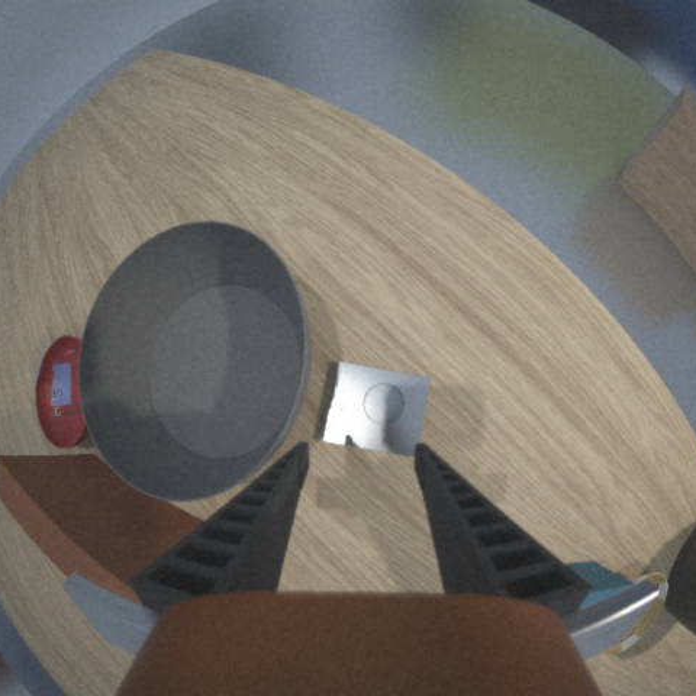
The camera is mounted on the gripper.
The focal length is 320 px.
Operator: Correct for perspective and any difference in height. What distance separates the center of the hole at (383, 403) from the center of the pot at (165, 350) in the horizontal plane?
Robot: roughly 13 centimeters
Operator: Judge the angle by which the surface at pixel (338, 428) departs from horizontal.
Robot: roughly 0 deg
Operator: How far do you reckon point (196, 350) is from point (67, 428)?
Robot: roughly 19 centimeters
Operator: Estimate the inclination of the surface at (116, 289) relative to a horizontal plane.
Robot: roughly 85 deg
